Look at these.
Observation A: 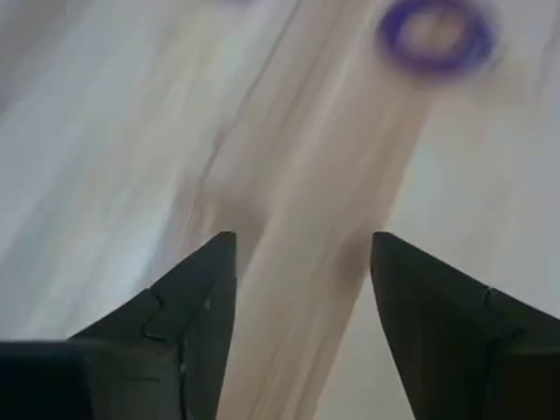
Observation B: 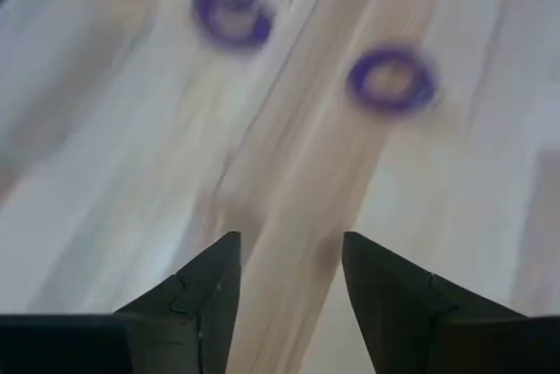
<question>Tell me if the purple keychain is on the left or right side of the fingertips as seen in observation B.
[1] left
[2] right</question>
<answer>2</answer>
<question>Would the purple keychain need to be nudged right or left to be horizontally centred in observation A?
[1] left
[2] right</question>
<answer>1</answer>
